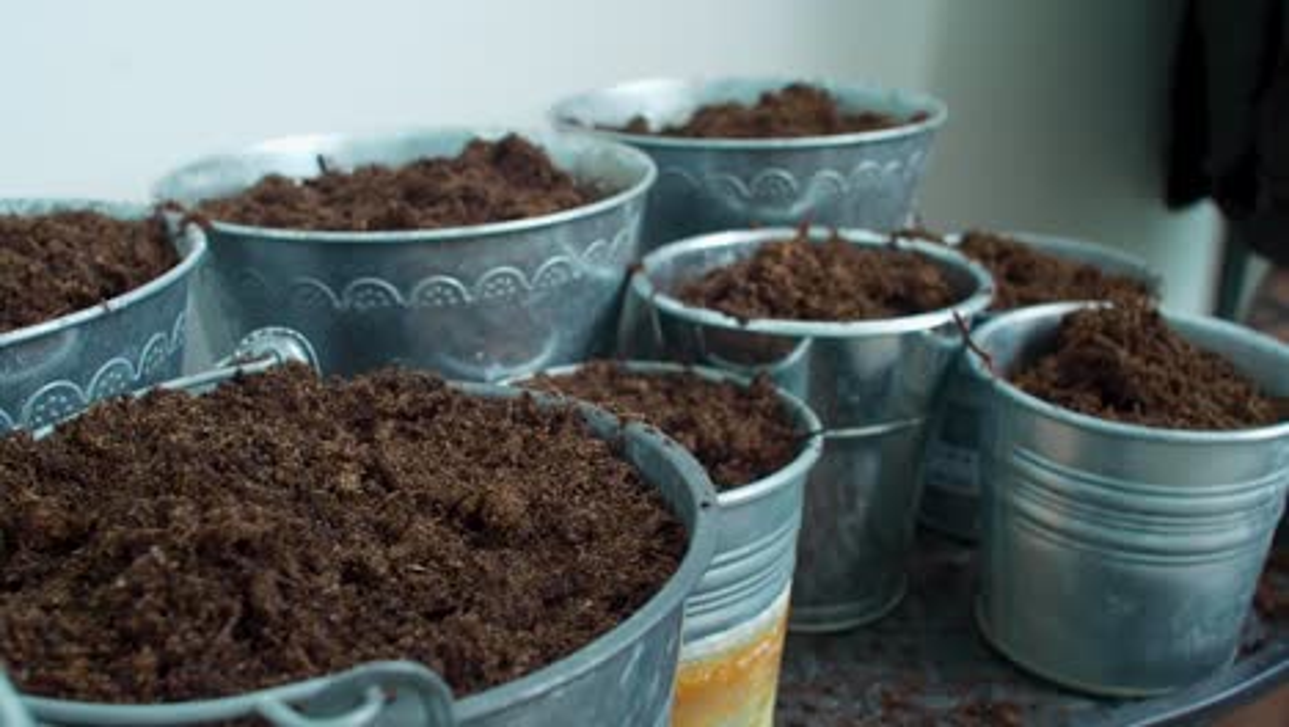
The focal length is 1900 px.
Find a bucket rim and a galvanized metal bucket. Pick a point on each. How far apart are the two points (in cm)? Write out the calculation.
Bucket rim: pixel (417, 133), depth: about 93.2 cm
Galvanized metal bucket: pixel (425, 274), depth: about 78.7 cm
Gap in the image plane: about 7.8 cm
Depth gap = 93.2 - 78.7 = 14.5 cm
Straight-line distance = sqrt(gap in the image plane^2 + depth gap^2) = sqrt(7.8^2 + 14.5^2) = 16.5 cm
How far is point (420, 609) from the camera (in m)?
0.61
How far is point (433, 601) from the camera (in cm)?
61.2
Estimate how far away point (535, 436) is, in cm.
69.1
